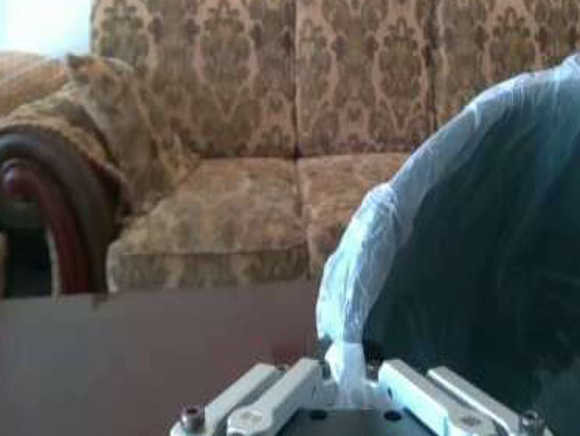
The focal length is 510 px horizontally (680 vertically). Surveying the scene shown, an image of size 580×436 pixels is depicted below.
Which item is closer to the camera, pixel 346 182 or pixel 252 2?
pixel 346 182

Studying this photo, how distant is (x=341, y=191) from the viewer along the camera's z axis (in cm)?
151.8

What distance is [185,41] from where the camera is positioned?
1.86 metres

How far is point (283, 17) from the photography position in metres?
1.89

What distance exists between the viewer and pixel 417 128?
6.278 ft

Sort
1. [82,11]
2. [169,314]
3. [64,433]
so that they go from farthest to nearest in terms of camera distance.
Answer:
[82,11] → [169,314] → [64,433]

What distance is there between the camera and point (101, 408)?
28.37 inches

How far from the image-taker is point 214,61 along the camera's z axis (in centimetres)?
186.8

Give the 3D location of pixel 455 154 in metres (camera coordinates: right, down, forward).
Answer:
(0.079, -0.023, 0.237)

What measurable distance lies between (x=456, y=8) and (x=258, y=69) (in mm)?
788

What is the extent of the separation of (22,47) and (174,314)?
166.7cm

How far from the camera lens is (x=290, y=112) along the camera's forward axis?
191.0 cm

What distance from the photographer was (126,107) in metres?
1.48

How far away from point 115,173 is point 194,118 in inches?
19.41

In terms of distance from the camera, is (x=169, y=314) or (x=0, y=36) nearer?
(x=169, y=314)

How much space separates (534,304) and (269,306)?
0.66 m

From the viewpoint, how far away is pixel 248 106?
188.8 centimetres

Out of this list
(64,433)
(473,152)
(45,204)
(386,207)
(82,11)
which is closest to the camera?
(386,207)

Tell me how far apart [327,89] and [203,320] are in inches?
45.57

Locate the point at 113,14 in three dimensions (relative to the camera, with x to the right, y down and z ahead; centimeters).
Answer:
(-63.8, -55.5, 183.5)

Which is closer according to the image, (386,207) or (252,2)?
(386,207)

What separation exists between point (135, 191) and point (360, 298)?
1354mm

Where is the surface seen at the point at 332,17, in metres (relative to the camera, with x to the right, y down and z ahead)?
(0.161, -0.570, 1.880)
